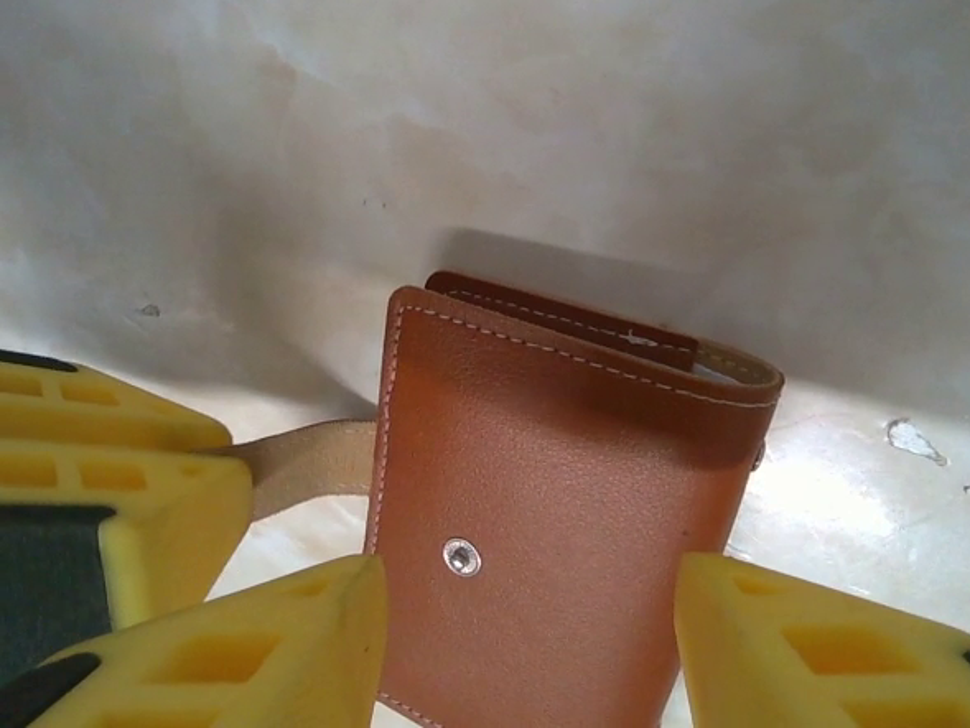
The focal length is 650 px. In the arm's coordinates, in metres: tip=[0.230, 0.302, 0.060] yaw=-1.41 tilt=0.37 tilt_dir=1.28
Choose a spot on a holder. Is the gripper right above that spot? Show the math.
Holder: pixel (560, 499)
Where the gripper would land: (581, 488)
Error right in the image ≈ -0.005 m
Error up in the image ≈ -0.003 m
Image right, in the arm's axes = (cos(yaw), sin(yaw)) = (cos(-1.41), sin(-1.41)) = (0.160, -0.987)
Image up, in the arm's axes = (-sin(yaw), cos(yaw)) = (0.987, 0.160)
Move = error right × image right + error up × image up = -0.005 × (0.160, -0.987) + (-0.003) × (0.987, 0.160) = (-0.004, 0.004) m
New position = tip + move = (0.230, 0.302) + (-0.004, 0.004) = (0.226, 0.306) m
Length of the move = √((-0.004)² + 0.004²) = 0.006 m
Lined up (within 0.02 m)? 0.006 < 0.02, so yes
